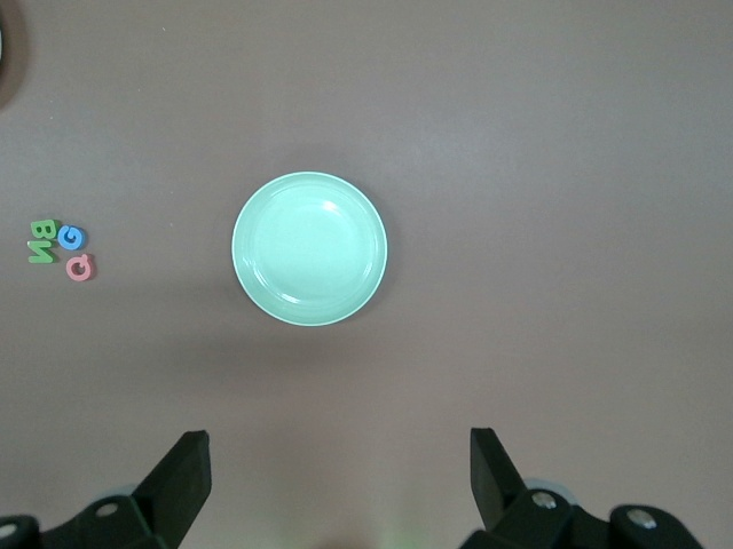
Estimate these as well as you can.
Operator: What's the distance from my viewpoint to the spot at pixel (274, 388) (centimeters)?
Robot: 61.8 cm
Operator: Find the distance between the spot at pixel (638, 431) and the camera. Report lengths in centimeters.
Robot: 63.0 cm
Operator: How far back from the lens is the spot at pixel (370, 339) (centimeters)?
Robot: 60.8 cm
Operator: Give me the depth of the spot at pixel (199, 517). Report lengths in centimeters.
Robot: 64.8 cm
Operator: What's the depth to the spot at pixel (605, 122) (centimeters)?
Robot: 56.7 cm
Operator: Quick one: depth of the spot at pixel (369, 490) (centimeters)?
Robot: 64.2 cm
